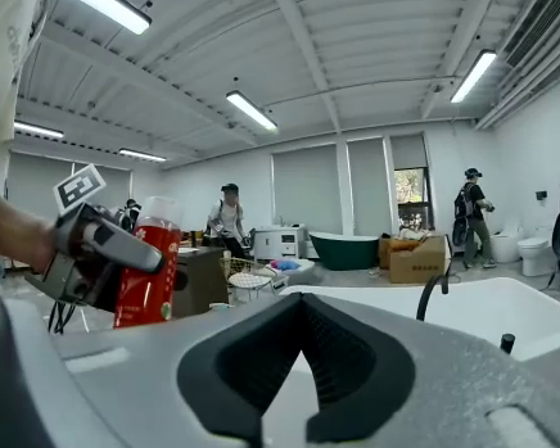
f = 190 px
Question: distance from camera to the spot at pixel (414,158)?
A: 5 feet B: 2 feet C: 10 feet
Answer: C

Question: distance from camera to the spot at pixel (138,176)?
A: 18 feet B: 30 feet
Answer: A

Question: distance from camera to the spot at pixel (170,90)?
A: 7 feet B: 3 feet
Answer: A

